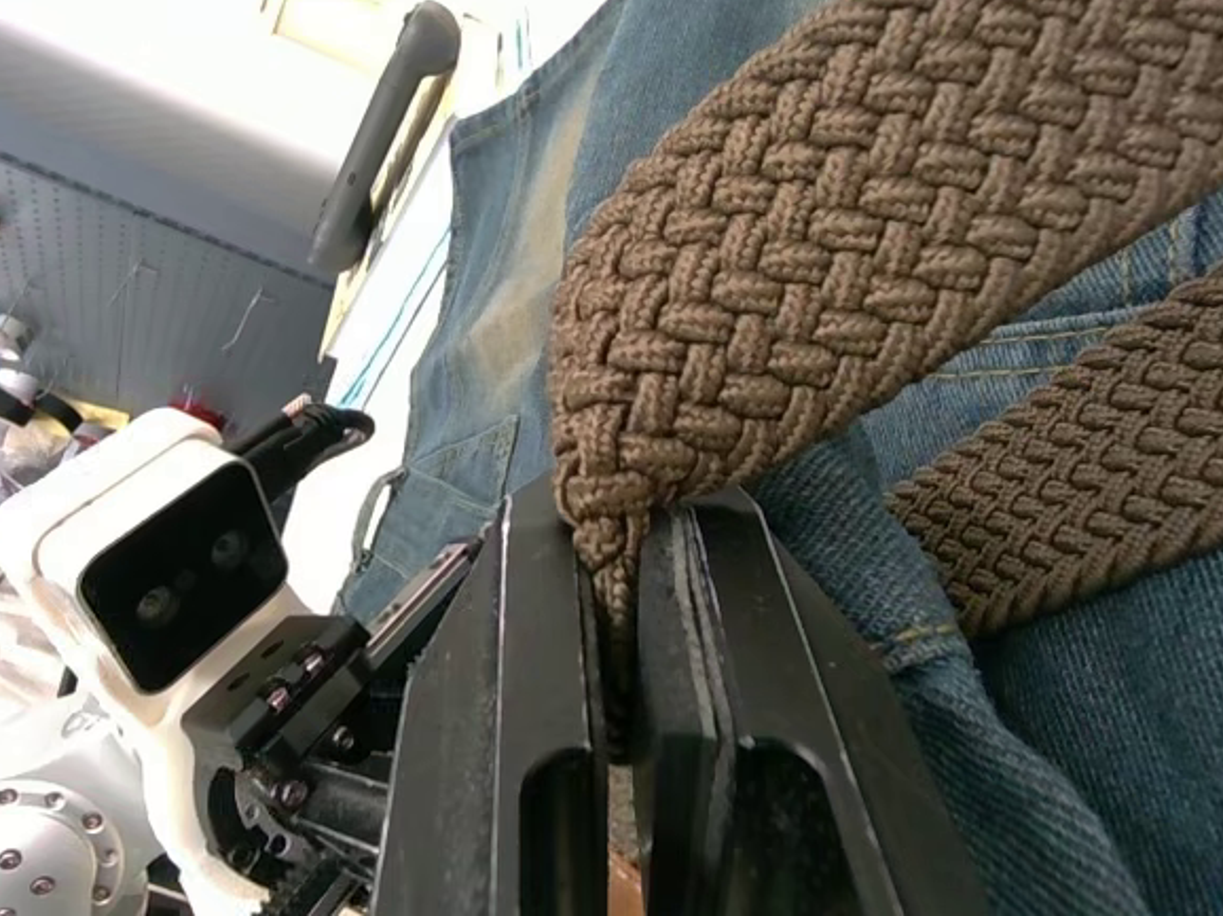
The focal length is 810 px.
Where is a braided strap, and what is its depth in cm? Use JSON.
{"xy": [1027, 89], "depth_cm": 6.9}
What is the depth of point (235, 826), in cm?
17.2
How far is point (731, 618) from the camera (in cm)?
6.3
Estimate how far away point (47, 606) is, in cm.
16.3
